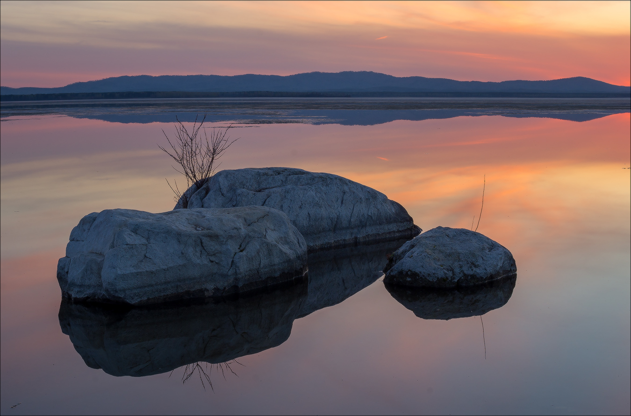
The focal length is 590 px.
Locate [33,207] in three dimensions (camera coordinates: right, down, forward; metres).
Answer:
(-6.43, -0.02, 13.38)

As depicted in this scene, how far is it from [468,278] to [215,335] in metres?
3.85

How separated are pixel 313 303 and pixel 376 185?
317 inches

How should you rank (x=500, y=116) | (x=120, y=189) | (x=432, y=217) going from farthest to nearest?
(x=500, y=116) > (x=120, y=189) > (x=432, y=217)

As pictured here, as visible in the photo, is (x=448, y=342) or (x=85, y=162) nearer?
(x=448, y=342)

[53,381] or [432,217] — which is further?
[432,217]

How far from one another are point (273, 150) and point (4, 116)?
3463cm

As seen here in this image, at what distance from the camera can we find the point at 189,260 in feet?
25.9

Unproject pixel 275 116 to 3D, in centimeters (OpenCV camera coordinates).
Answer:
(-310, -699, 4503)

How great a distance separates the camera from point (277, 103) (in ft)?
258

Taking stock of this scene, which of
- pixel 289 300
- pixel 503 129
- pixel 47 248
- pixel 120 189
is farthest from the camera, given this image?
pixel 503 129

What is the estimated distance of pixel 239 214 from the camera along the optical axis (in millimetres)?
8844

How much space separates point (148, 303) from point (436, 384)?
3.98 m

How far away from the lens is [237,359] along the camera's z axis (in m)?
6.52

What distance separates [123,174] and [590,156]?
54.5ft

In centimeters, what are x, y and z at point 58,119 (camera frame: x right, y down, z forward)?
(-1870, -642, 4266)

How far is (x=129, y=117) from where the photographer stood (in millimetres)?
44719

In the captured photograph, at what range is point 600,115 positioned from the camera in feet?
156

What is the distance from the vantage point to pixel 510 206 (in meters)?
13.7

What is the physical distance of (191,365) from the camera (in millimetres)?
6359

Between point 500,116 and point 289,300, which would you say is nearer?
point 289,300

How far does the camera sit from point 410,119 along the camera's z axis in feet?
139

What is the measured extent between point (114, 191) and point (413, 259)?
30.0ft
